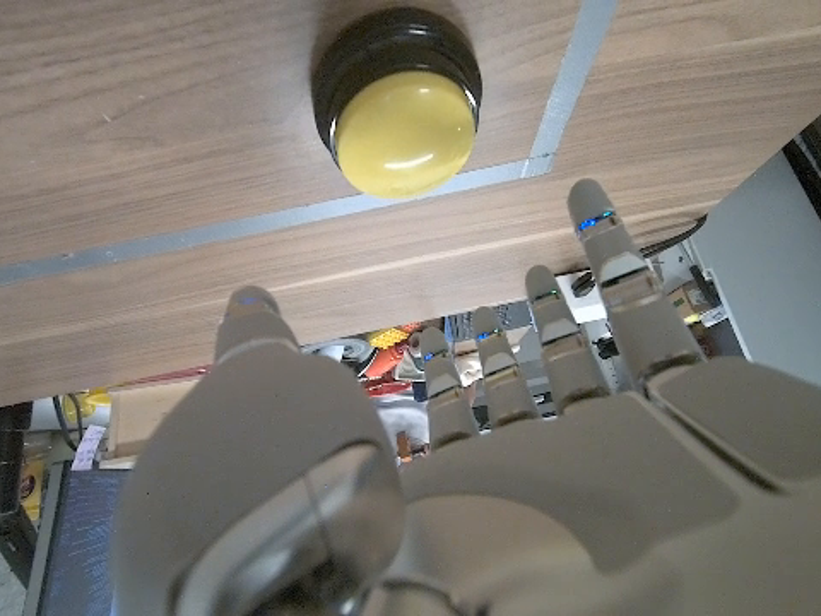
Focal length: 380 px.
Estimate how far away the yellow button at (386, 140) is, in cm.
17.9
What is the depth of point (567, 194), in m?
0.312
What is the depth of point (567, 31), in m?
0.185
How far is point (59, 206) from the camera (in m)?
0.223
